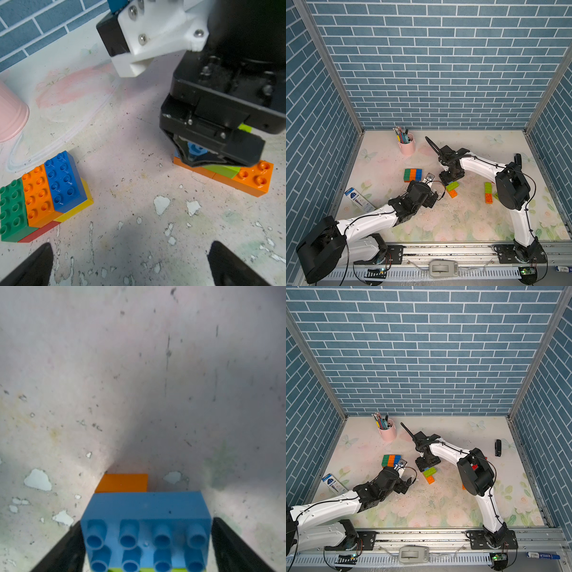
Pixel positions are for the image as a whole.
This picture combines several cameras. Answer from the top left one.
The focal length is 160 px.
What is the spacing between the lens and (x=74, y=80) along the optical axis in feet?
1.068

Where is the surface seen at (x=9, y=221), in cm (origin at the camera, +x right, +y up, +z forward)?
(-15.2, -8.3, 16.6)

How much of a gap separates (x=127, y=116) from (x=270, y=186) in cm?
19.9

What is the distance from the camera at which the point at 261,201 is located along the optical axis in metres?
0.178

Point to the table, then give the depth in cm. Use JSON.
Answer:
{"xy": [130, 111], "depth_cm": 26.2}

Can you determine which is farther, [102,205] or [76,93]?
[76,93]

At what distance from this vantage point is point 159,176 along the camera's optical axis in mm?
206

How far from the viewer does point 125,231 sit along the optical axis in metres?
0.181

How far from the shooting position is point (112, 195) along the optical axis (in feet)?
0.665

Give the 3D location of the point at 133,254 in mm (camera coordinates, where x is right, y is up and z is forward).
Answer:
(-11, -115, 169)

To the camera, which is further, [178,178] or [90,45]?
[90,45]

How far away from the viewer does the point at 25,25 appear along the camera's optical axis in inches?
15.38

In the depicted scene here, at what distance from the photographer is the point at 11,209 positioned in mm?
168

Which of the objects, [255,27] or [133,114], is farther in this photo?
[133,114]

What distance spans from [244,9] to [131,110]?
20.5 cm

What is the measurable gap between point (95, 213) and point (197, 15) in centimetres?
20.1

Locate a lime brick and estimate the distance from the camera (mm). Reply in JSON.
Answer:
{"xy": [221, 170], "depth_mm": 172}

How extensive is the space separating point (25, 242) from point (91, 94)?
23.4 centimetres

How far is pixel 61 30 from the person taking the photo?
0.437m
